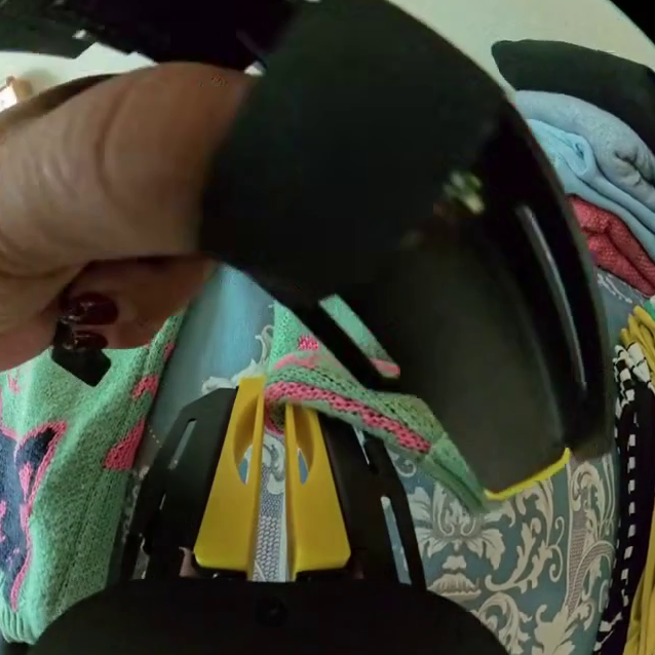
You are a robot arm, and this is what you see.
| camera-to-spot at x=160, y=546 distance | 2 inches. |
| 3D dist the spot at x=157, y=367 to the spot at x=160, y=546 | 7 inches. |
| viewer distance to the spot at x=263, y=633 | 1 inch. |
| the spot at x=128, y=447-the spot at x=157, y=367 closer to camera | The spot at x=128, y=447. |
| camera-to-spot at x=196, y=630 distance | 1 inch. |
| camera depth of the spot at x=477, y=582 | 5 inches. |
